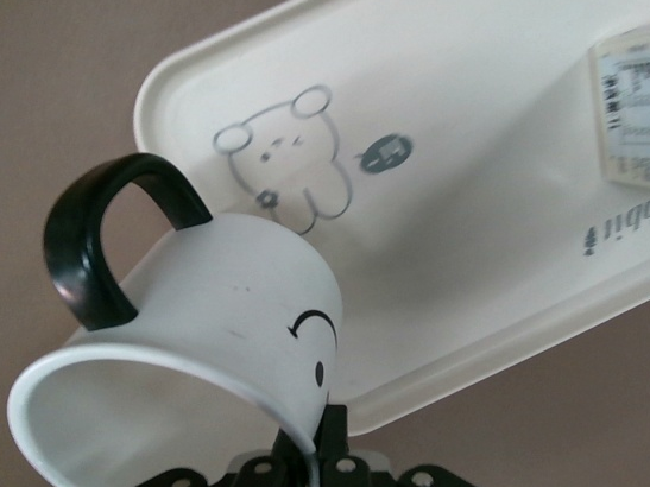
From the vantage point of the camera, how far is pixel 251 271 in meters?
0.145

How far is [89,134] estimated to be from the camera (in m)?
0.219

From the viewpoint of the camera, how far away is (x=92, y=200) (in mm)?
115

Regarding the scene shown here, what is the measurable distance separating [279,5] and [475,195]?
134mm

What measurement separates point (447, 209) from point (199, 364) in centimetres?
17.0

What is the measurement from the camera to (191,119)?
21.9cm

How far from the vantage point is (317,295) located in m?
0.160

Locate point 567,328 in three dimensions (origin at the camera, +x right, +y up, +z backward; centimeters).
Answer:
(14.4, -5.1, -26.5)

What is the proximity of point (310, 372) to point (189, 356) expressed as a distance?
39mm

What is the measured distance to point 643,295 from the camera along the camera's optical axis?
26.3cm

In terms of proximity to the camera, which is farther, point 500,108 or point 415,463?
point 415,463

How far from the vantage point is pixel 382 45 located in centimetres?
21.8

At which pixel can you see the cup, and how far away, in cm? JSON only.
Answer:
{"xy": [187, 348], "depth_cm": 11.4}

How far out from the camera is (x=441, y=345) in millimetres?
266

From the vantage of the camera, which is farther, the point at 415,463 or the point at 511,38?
the point at 415,463

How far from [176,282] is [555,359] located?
24.3 cm

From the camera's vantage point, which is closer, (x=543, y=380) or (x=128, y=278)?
(x=128, y=278)

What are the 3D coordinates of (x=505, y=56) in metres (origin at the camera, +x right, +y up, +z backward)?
(0.089, 0.093, -0.225)
